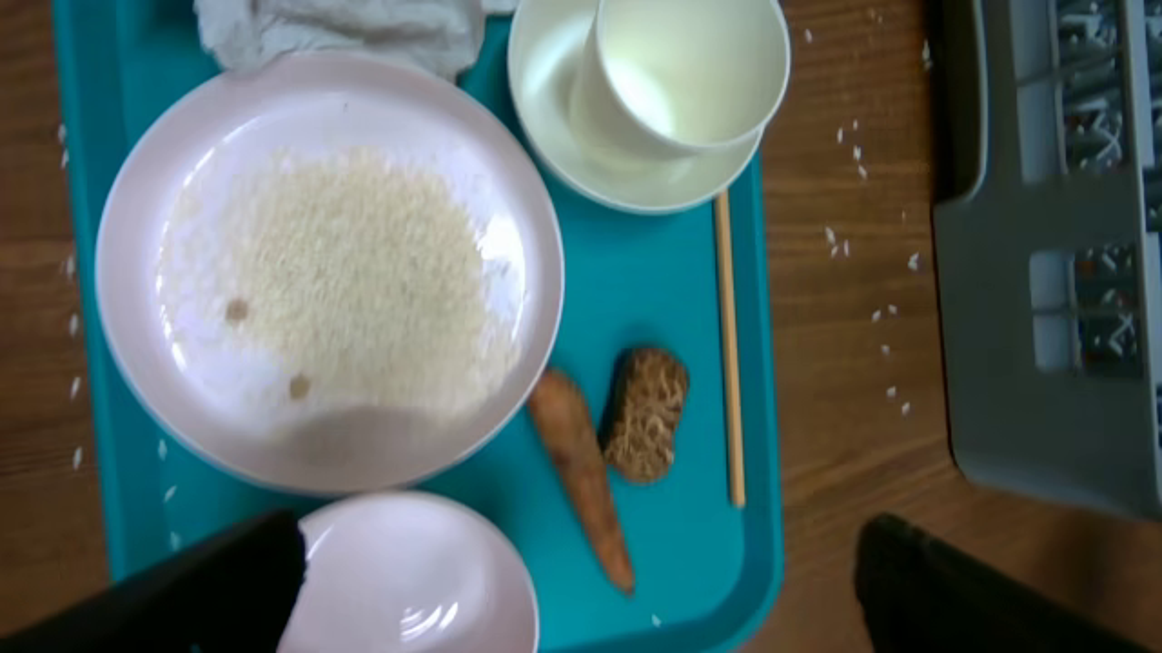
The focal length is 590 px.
<question>In the photo, is the white plate near (324, 102) further right or further left than the teal tray near (131, 57)?</question>
<answer>right</answer>
<question>The white plate near (324, 102) is the goal: which vertical direction on screen gets the white dish near (418, 586) there?</question>
<answer>up</answer>
<question>Against the teal tray near (131, 57), is the white dish near (418, 586) down or up in the picture?</question>
<answer>down</answer>
<question>In the wrist camera image, does the teal tray near (131, 57) need to be moved right or left to be at the white dish near (418, 586)?</question>
<answer>right</answer>
